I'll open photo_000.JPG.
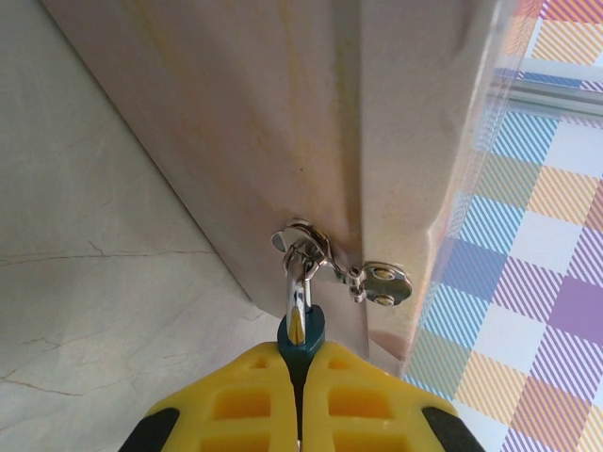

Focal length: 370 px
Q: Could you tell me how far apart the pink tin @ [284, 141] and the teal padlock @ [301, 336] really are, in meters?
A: Around 0.043m
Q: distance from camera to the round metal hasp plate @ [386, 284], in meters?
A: Around 0.092m
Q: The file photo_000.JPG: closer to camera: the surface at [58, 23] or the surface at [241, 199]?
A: The surface at [58, 23]
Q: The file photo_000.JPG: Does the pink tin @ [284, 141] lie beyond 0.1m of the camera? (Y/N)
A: N
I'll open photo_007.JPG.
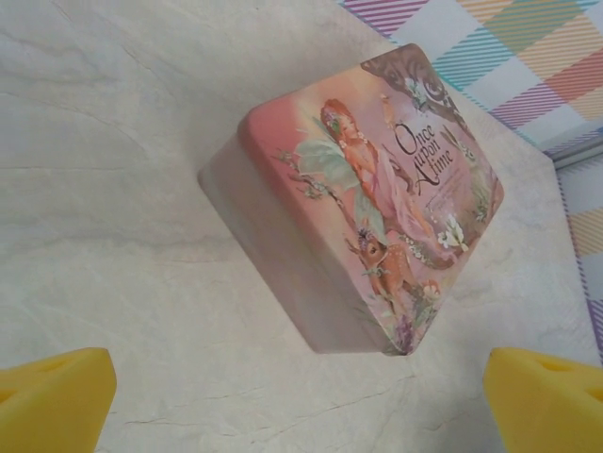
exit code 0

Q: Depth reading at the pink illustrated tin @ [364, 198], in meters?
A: Around 0.244m
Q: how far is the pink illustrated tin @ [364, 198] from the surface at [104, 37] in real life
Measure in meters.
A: Around 0.219m
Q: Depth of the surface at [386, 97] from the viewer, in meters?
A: Around 0.296m
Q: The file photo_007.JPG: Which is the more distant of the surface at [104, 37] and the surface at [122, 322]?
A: The surface at [104, 37]
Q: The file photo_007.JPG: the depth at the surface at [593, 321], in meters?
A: Around 0.687m
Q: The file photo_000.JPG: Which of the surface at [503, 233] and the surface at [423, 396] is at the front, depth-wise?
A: The surface at [423, 396]
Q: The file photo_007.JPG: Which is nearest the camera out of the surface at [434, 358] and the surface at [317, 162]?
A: The surface at [317, 162]
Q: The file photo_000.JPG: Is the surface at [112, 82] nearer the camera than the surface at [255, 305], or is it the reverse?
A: The surface at [112, 82]
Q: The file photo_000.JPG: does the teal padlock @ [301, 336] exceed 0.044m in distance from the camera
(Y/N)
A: Y
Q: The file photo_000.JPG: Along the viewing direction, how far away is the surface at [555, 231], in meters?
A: Around 0.630m
